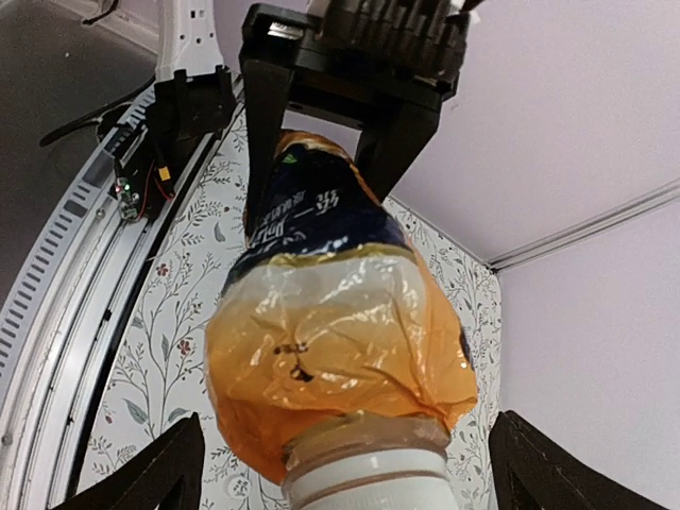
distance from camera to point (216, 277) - 42.6 centimeters
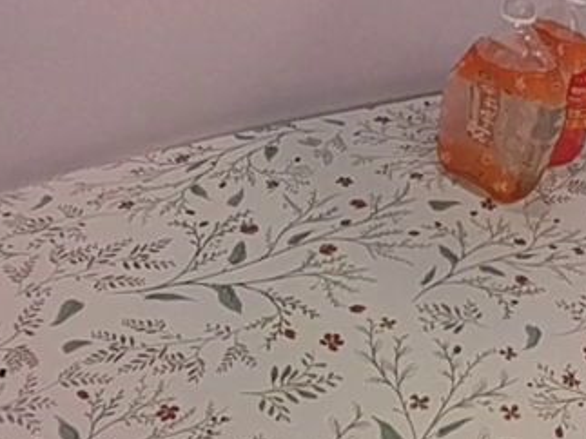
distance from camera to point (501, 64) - 50.8 centimeters
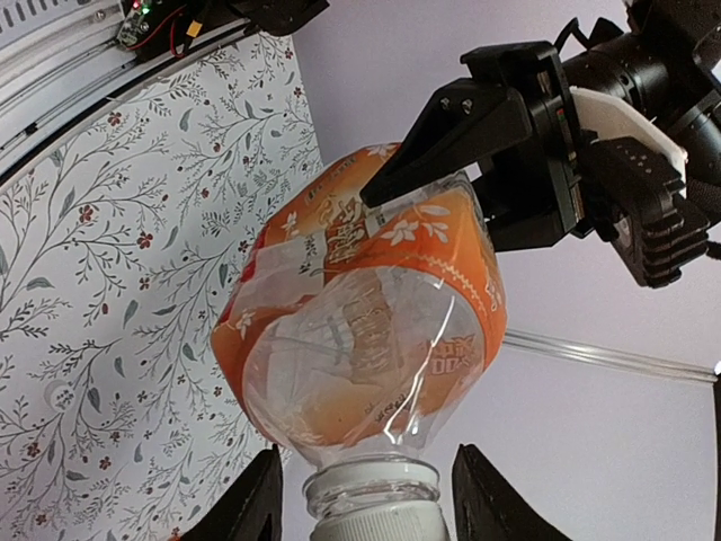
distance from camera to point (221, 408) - 51.0 centimeters
